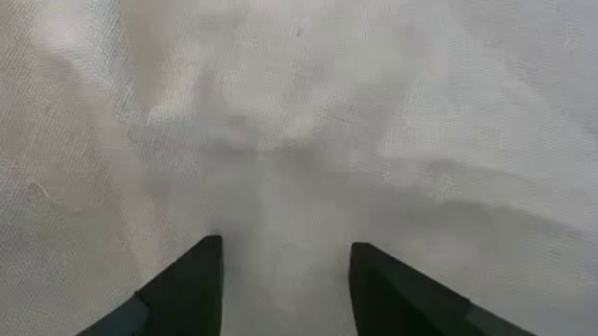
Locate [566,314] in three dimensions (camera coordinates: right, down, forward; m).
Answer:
(0.069, 0.038, 0.125)

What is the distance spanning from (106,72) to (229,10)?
0.119ft

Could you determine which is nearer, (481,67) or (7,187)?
(7,187)

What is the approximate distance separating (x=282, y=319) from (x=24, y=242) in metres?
0.065

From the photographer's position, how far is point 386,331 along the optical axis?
8.6 cm

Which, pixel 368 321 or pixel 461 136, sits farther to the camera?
pixel 461 136

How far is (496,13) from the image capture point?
0.438 feet

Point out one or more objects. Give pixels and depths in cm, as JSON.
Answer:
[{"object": "cloth", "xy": [245, 92], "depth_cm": 11.9}]

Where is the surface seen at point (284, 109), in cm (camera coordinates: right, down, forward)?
(-0.4, -1.5, 12.0)

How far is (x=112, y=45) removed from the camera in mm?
114

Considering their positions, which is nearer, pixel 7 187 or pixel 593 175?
pixel 7 187

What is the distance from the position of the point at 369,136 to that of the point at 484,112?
3.2 centimetres

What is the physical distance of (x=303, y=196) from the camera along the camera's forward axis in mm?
117

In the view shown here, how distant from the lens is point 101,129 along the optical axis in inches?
4.35

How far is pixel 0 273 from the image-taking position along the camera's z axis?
0.101 meters

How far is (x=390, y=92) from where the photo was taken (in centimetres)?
12.5

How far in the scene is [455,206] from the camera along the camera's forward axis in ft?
0.407

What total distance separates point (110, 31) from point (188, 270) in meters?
0.069
